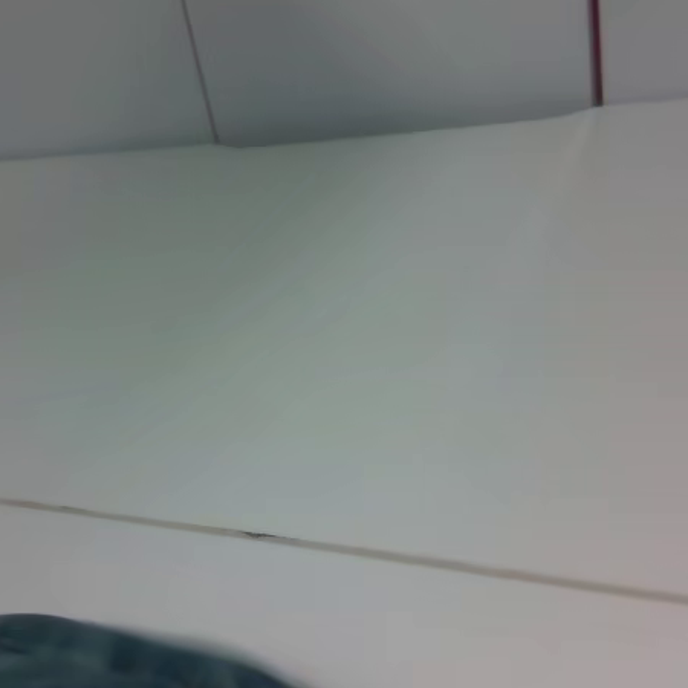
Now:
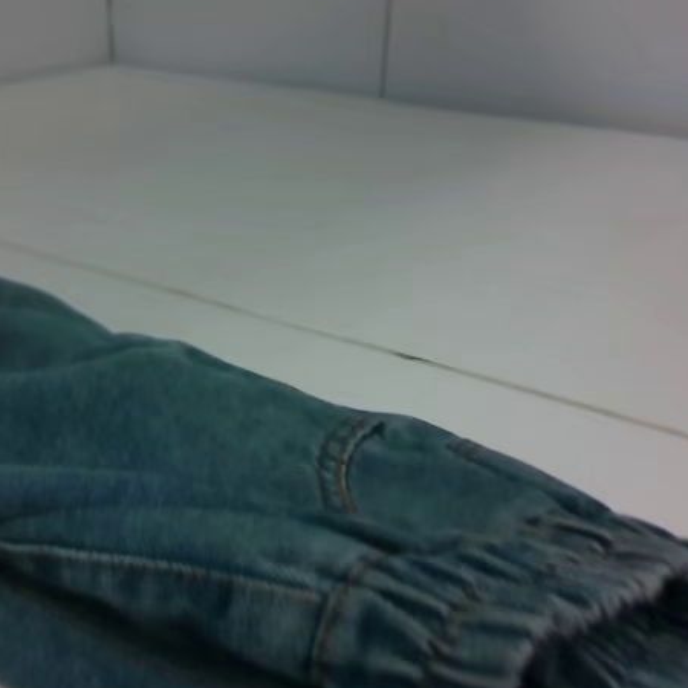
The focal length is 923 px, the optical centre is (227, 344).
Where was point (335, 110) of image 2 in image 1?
[171, 172]
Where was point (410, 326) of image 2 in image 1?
[256, 487]
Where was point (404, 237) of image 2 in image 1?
[245, 350]
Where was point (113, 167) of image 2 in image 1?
out of view
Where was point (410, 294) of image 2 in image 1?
[254, 437]
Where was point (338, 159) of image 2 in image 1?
[176, 248]
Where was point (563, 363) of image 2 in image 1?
[406, 500]
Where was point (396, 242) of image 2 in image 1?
[238, 359]
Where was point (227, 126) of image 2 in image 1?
[64, 227]
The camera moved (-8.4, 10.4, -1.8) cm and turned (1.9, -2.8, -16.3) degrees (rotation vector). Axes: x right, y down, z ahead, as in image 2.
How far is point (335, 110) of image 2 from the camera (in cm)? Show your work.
In image 1: (171, 172)
Lens distortion: small
With the camera's turn undone = (171, 172) rotated by (-1.9, 2.8, 16.3) degrees = (262, 201)
Parallax in y = 201 - 110 = 91 px
Pixels from centre = 201 - 344 = -143 px
Depth = (focal length × move down - pixels from centre × move ahead) / parallax = (923 × 10.4 - (-143) × (-1.8)) / 91 = (9599.2 - 257.4) / 91 = 9341.8 / 91 = 102.7 cm
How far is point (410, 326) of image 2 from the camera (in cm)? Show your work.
In image 1: (256, 487)
Lens distortion: small
With the camera's turn undone = (256, 487) rotated by (-1.9, 2.8, 16.3) degrees = (255, 527)
Parallax in y = 527 - 326 = 201 px
Pixels from centre = 527 - 344 = 183 px
Depth = (focal length × move down - pixels from centre × move ahead) / parallax = (923 × 10.4 - 183 × (-1.8)) / 201 = (9599.2 - (-329.4)) / 201 = 9928.6 / 201 = 49.4 cm
